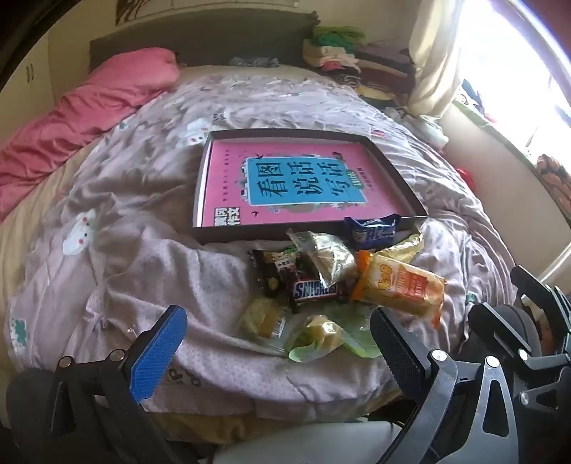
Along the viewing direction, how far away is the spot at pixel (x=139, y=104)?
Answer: roughly 53.7cm
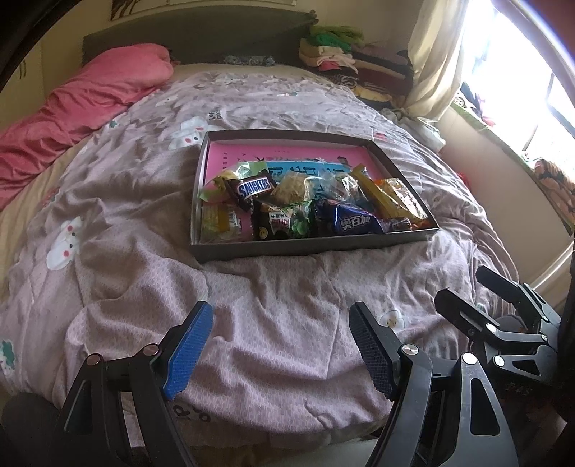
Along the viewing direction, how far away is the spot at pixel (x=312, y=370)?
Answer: roughly 15.3cm
